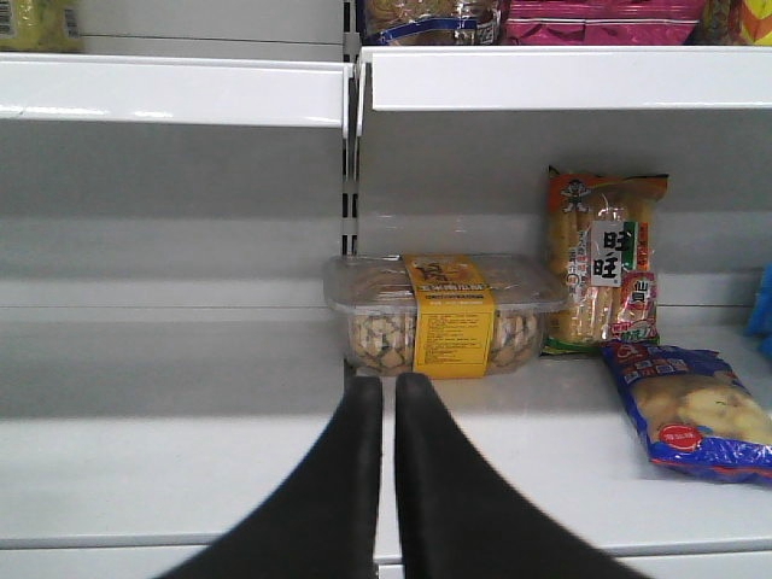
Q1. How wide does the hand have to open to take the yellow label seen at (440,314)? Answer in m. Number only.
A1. 0.073

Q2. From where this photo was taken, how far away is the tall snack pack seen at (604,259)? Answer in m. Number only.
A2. 0.644

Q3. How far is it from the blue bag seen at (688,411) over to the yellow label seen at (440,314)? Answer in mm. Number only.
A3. 217

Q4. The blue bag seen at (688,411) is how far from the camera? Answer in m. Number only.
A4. 0.490

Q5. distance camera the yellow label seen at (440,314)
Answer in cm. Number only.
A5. 55.2

